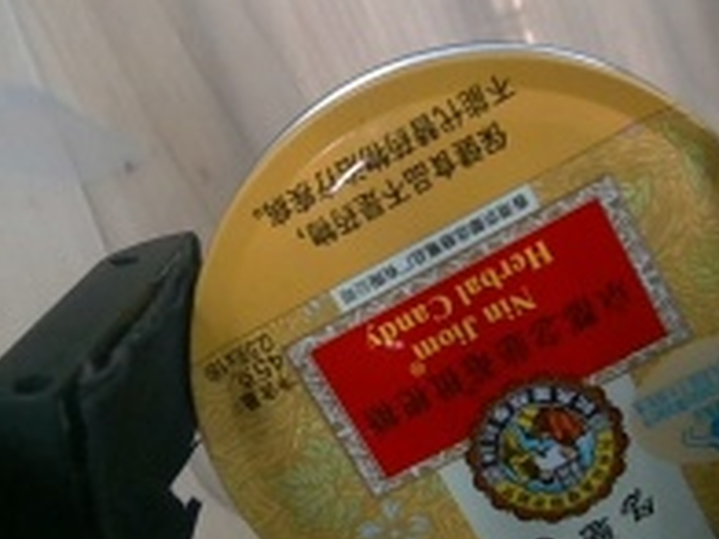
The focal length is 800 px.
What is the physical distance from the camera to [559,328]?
0.08m

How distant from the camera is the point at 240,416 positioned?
0.283 feet

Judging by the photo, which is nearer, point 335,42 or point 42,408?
point 42,408

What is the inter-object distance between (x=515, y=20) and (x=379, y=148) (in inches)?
4.76

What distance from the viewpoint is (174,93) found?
0.18m

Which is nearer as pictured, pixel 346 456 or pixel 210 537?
pixel 346 456

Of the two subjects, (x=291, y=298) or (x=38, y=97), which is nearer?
(x=291, y=298)

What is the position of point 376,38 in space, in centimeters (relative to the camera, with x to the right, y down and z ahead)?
(0.4, -5.4, 18.2)

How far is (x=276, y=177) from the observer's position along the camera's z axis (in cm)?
8.1

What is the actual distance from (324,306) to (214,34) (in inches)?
4.51

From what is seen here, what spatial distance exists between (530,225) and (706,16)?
0.14m

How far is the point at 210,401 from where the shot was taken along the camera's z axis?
8.6 cm

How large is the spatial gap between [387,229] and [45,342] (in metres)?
0.03

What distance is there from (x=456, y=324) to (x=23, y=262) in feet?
0.41

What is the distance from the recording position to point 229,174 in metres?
0.18

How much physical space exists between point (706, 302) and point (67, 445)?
0.203 ft

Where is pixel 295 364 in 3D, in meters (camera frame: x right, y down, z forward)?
(-0.006, 0.010, 0.085)

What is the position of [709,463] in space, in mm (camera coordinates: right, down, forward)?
(38, 21, 84)

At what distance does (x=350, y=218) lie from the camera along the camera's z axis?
0.267 ft

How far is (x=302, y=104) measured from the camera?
0.18m

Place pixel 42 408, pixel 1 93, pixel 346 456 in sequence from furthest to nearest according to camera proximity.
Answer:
pixel 1 93 → pixel 346 456 → pixel 42 408

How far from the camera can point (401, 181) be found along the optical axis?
0.263 feet

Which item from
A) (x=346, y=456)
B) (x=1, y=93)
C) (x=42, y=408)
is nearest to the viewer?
(x=42, y=408)
